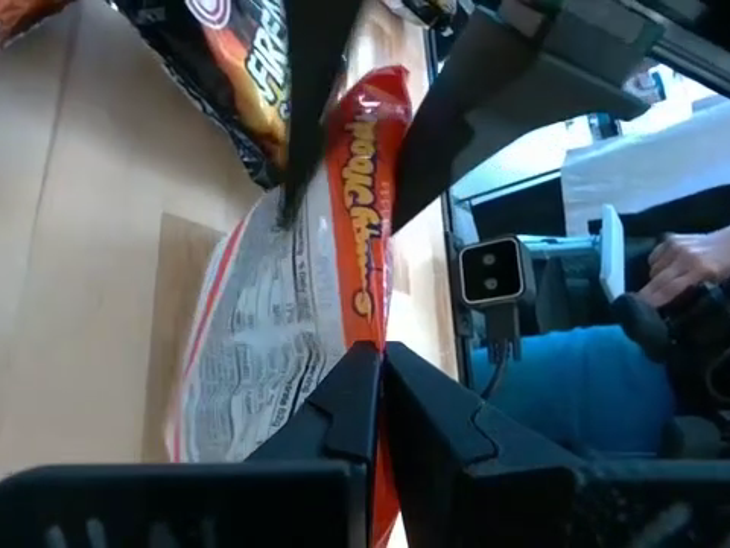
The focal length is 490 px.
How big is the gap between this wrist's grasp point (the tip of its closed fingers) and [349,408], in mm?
38

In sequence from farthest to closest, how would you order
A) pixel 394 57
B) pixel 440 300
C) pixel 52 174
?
pixel 394 57, pixel 440 300, pixel 52 174

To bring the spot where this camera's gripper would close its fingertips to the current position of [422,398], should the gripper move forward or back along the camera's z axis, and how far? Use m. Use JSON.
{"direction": "back", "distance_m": 0.033}

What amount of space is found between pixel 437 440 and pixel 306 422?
0.060 feet

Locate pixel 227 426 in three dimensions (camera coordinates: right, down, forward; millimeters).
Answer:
(-37, 41, 129)

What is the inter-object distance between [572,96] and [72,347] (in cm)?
15.5

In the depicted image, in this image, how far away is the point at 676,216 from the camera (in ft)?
4.187

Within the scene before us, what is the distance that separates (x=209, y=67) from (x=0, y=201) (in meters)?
0.086

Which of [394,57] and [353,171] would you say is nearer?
[353,171]

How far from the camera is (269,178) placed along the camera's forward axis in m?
0.217

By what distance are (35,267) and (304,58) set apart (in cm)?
10.5

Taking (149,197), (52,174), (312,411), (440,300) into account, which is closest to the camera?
(312,411)

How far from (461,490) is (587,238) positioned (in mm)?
1442

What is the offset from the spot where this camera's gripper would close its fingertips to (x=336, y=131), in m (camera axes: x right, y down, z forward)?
(-0.010, -0.058, 0.020)

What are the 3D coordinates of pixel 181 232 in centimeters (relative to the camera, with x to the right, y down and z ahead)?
(-7.3, -1.7, 19.2)

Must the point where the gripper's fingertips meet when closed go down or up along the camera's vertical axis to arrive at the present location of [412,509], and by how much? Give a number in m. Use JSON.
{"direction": "down", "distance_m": 0.018}

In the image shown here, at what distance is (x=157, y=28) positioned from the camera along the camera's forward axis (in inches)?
6.71

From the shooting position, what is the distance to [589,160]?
6.906 feet

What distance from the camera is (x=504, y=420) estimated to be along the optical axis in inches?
2.78

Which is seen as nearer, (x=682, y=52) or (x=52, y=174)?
(x=682, y=52)

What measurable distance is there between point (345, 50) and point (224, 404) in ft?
0.311

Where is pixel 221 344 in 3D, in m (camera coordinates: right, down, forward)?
(-0.042, 0.021, 0.141)

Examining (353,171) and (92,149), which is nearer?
(353,171)

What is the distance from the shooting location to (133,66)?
19.0cm

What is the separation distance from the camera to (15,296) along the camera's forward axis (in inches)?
5.44

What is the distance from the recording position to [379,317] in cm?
11.4

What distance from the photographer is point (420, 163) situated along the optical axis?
0.129m
